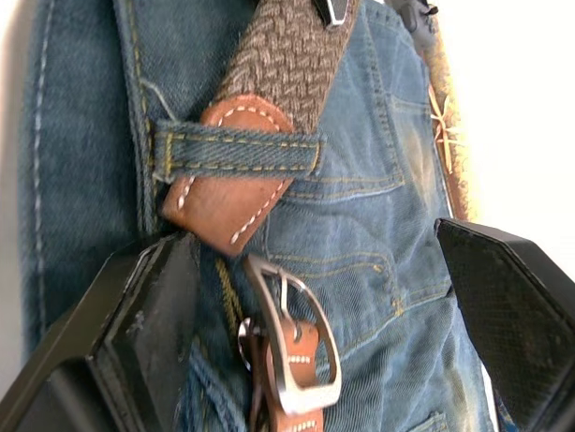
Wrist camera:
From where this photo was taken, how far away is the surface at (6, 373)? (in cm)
6.8
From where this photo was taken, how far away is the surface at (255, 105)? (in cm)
10.2
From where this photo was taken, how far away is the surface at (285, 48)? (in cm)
10.9
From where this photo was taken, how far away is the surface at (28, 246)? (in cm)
7.4
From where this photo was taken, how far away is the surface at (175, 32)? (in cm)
10.0
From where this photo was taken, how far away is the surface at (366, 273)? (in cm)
16.6
